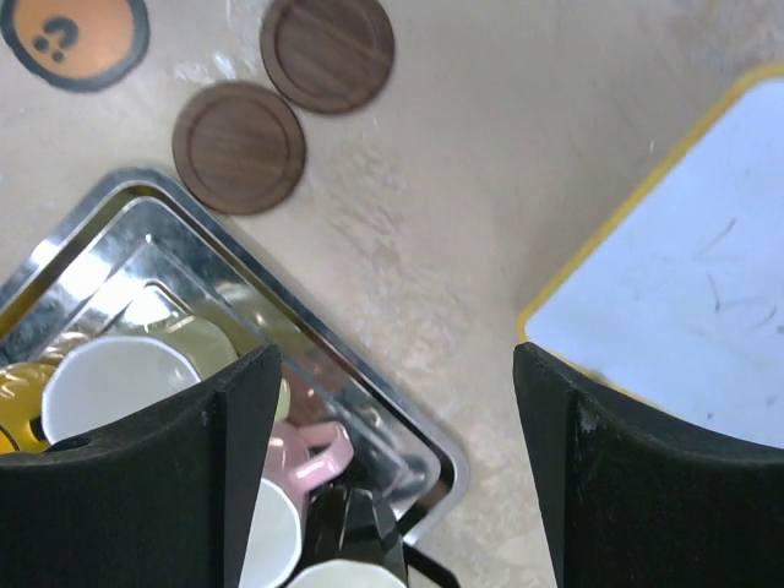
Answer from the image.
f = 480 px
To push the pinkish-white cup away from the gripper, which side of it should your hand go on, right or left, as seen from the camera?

Right.

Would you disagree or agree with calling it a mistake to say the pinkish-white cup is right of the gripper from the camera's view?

Agree.

